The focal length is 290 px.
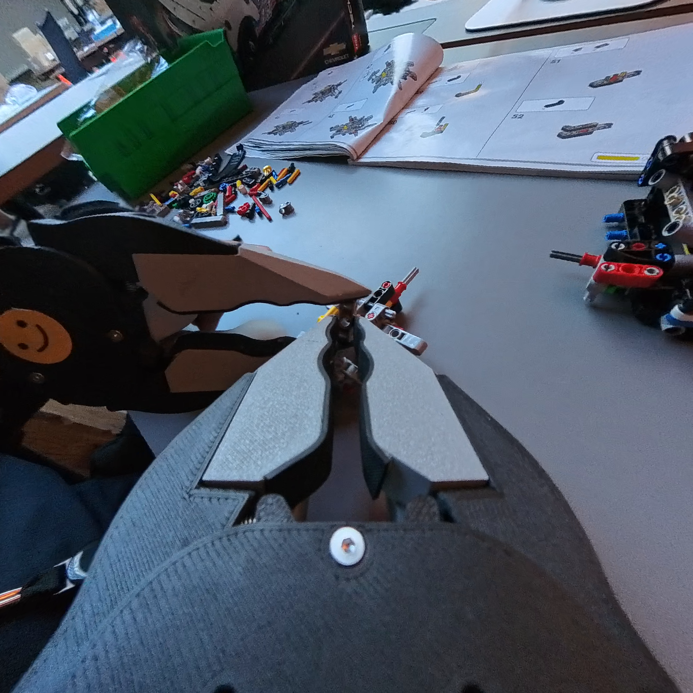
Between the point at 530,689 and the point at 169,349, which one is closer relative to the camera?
the point at 530,689

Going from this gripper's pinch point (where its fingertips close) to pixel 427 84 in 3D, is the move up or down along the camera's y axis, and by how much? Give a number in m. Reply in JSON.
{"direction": "up", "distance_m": 0.300}

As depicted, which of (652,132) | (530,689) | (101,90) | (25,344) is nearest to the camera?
(530,689)

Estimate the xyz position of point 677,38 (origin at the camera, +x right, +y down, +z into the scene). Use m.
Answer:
(0.277, -0.257, 0.243)

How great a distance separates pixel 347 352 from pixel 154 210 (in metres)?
0.419

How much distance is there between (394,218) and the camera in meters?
0.255

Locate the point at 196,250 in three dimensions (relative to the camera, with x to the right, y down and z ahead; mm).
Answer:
(-61, -39, 118)

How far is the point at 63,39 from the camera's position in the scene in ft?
6.994

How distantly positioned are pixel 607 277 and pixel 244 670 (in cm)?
19.2

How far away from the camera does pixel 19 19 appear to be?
410.2cm

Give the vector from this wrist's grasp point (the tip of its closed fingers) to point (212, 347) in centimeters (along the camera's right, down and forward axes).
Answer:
(-6.5, 1.4, -1.1)

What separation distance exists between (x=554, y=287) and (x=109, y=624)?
0.221 m

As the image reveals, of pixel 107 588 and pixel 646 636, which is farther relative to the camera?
pixel 646 636

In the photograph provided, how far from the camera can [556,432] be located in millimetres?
138

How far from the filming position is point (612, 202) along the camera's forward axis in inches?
7.56

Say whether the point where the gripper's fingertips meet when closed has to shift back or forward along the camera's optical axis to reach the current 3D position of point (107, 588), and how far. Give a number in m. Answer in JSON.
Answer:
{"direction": "back", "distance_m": 0.105}

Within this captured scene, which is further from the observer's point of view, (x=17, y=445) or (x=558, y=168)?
(x=17, y=445)

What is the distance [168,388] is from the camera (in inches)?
5.70

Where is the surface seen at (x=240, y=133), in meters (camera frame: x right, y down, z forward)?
(-0.179, -0.359, 0.490)

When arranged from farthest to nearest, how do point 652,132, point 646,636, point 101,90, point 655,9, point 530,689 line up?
1. point 101,90
2. point 655,9
3. point 652,132
4. point 646,636
5. point 530,689

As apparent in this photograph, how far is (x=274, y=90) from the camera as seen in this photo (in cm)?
54.3

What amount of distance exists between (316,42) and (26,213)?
694 millimetres

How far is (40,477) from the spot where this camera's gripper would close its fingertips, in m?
0.281

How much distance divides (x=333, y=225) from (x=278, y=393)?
232mm

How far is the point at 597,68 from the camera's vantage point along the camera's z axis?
260 mm

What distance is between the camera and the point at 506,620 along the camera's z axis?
0.137ft

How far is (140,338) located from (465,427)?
140 millimetres
